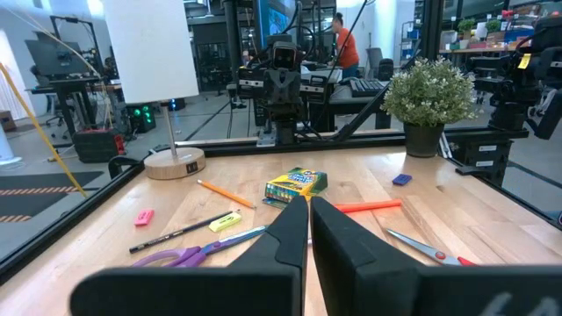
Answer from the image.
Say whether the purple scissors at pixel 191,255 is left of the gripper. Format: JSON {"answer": true}
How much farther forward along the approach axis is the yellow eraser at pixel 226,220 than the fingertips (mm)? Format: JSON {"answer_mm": 292}
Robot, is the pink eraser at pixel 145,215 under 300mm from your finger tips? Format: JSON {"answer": false}
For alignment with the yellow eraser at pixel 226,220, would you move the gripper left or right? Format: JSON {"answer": "left"}
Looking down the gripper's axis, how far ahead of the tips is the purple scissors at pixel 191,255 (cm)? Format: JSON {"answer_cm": 20.6}
